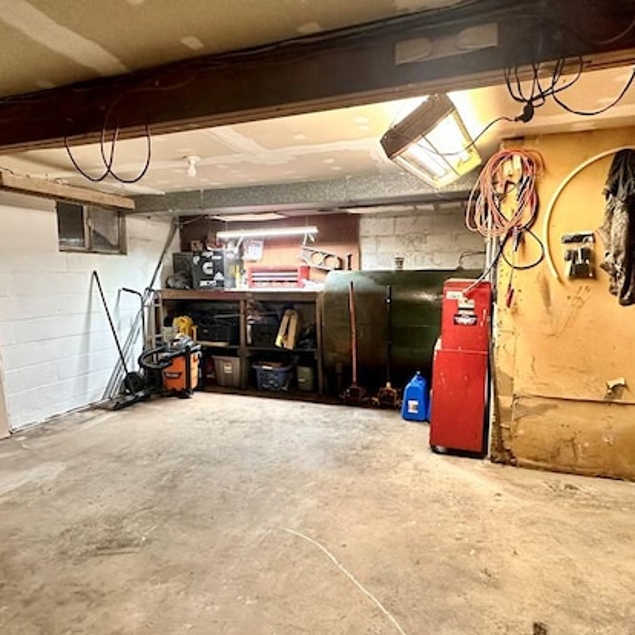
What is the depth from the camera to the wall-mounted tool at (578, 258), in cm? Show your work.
Opposite edges: (578, 231), (578, 279)
Physical size across the view: about 31.1 cm
Size in pixels = 279 - 231 = 48 px
Focal length: about 440 px
Depth = focal length * physical size / size in pixels = 440 * 31.1 / 48 = 285.1 cm
